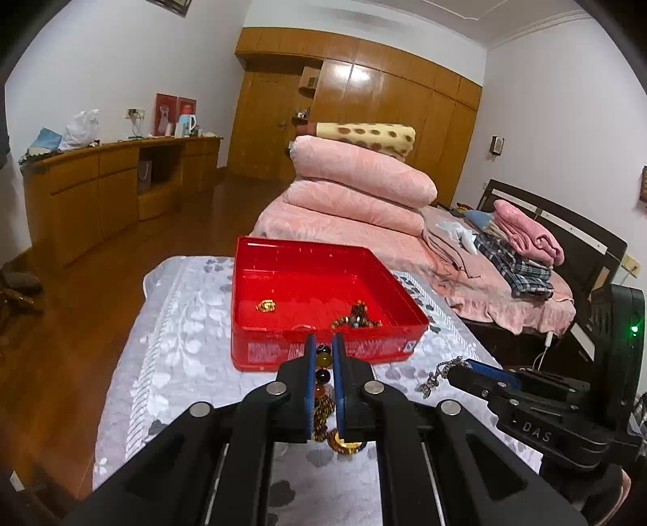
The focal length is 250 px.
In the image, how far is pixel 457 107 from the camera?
2.550 m

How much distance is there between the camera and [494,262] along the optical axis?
1.056 meters

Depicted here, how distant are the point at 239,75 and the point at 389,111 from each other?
2.348 metres

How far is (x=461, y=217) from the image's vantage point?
2.146 metres

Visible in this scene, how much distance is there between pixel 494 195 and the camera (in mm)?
2169

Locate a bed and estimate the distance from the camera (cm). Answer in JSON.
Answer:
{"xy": [466, 259], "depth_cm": 95.6}

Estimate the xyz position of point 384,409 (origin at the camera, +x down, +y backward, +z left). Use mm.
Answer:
(40, -66, -18)

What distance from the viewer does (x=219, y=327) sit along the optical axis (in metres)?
0.302

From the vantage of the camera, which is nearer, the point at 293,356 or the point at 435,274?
the point at 293,356

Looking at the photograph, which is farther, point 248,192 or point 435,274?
point 248,192

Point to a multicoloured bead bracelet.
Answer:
[322, 369]

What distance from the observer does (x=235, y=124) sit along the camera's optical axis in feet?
10.722

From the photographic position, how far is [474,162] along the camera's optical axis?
2.662 metres

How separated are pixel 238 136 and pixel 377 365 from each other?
13.473 feet

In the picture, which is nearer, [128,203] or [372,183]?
[372,183]

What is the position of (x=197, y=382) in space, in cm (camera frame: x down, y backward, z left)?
(11.4, -22.3, 13.5)

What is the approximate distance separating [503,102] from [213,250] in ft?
11.887

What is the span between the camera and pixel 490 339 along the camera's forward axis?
974 millimetres

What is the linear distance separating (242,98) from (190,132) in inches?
77.71
